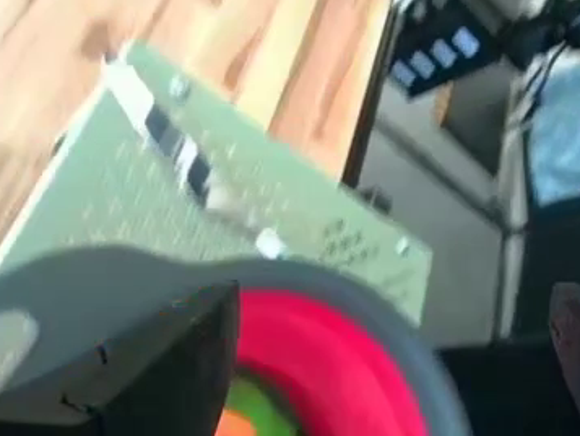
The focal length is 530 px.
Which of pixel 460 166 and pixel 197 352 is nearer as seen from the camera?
pixel 197 352

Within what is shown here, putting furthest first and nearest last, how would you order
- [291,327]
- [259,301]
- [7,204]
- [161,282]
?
[7,204]
[291,327]
[259,301]
[161,282]

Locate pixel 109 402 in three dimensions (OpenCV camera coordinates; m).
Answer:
(-0.021, 0.021, 0.063)

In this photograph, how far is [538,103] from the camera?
8.277 feet

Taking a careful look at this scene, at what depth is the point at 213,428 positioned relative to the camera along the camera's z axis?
0.10 meters

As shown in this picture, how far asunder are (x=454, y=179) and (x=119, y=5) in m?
1.91

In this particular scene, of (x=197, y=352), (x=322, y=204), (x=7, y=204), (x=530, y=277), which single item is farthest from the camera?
(x=530, y=277)

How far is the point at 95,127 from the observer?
240 millimetres

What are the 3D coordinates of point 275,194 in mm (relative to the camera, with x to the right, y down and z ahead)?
(-7, -13, 293)

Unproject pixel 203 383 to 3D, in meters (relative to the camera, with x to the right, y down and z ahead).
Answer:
(-0.014, 0.027, 0.089)

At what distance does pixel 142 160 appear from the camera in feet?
0.82

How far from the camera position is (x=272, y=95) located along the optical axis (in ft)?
1.66

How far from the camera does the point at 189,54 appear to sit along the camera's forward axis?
459 mm

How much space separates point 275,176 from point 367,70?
13.86 inches

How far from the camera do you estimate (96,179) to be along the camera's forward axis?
0.24 metres

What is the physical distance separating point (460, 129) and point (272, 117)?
1.94 m

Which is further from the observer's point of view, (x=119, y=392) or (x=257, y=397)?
(x=257, y=397)

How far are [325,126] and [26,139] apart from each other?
0.28m

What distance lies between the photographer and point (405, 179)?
1.95m

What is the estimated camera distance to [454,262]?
2.04 meters

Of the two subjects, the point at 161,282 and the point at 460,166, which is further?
the point at 460,166

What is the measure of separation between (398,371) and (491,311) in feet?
6.82

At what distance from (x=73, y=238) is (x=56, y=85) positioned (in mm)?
207
